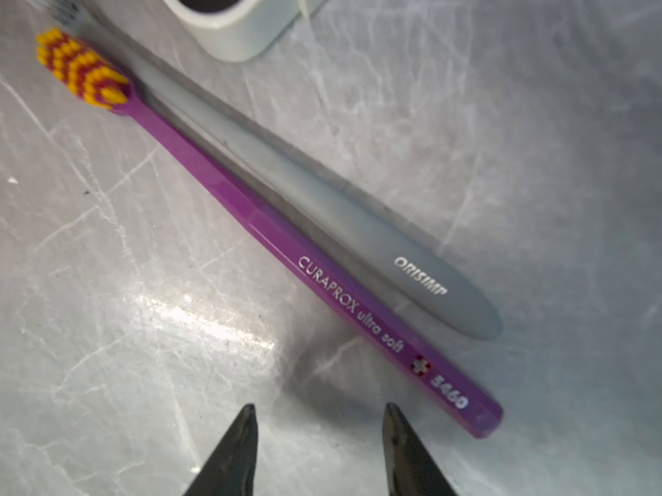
* **3D distance between the grey toothbrush at (319,190) and the purple toothbrush at (254,213):** 0.9 inches
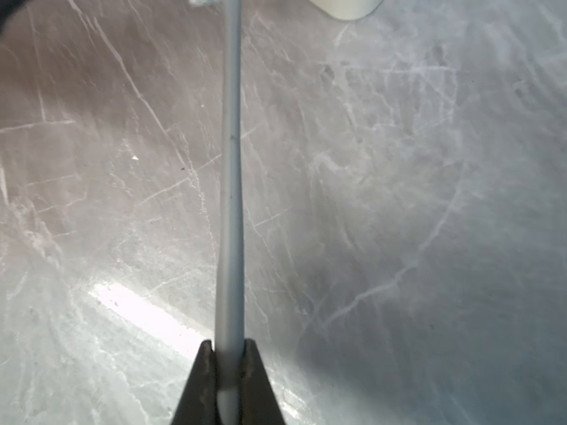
* **3D distance between the point at (139,132) and the point at (302,187):** 3.7 inches
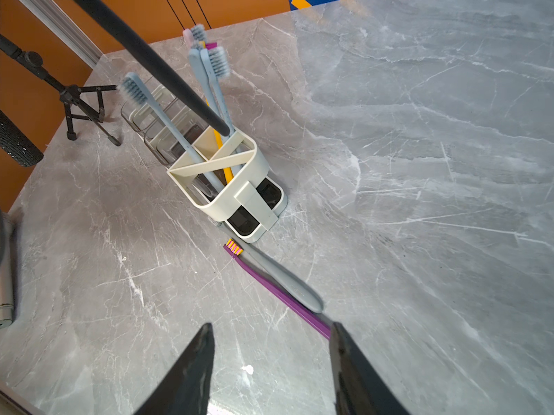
* **3D distance between the silver microphone at (2,274) and the tripod at (83,108):** 12.5 inches
